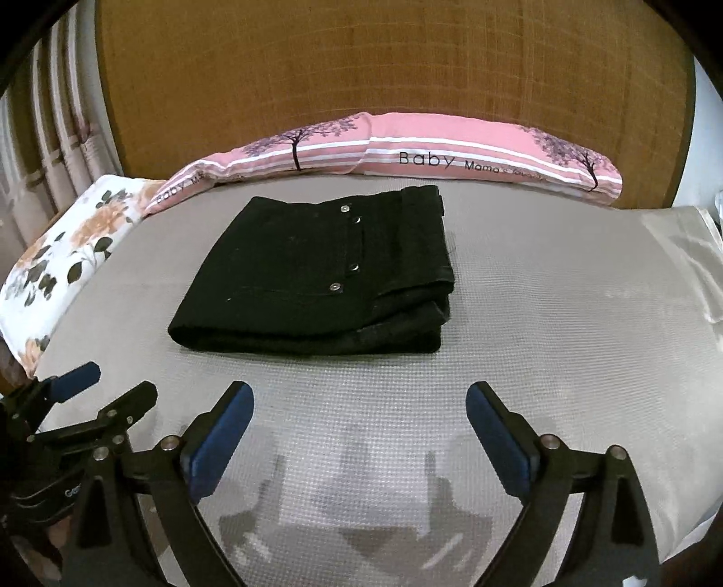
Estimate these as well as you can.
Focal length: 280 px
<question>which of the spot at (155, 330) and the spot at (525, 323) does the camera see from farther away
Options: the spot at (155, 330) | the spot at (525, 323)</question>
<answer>the spot at (155, 330)</answer>
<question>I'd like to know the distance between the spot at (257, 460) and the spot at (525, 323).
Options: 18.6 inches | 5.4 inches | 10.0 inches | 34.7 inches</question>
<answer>10.0 inches</answer>
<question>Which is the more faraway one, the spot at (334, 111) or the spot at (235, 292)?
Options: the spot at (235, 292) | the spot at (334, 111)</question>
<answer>the spot at (334, 111)</answer>
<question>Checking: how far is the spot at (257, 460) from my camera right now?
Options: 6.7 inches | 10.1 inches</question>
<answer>6.7 inches</answer>
